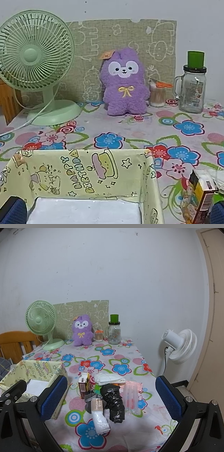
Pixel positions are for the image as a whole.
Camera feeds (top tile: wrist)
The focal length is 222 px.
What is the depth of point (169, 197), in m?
0.35
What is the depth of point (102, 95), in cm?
77.2
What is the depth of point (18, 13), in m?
0.44
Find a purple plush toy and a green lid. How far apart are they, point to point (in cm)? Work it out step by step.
Purple plush toy: pixel (123, 81), depth: about 63.0 cm
Green lid: pixel (196, 60), depth: about 58.7 cm
Gap in the image plane: about 21.8 cm
Depth gap = 63.0 - 58.7 = 4.3 cm
Distance = sqrt(gap in the image plane^2 + depth gap^2) = sqrt(21.8^2 + 4.3^2) = 22.2 cm
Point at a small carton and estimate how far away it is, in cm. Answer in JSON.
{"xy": [199, 200], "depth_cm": 26.1}
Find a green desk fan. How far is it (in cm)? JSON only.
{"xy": [33, 63], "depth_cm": 48.8}
